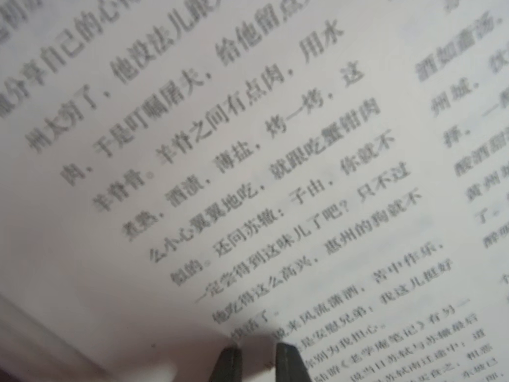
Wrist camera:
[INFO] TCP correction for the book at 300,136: 8 mm right; 63 mm up.
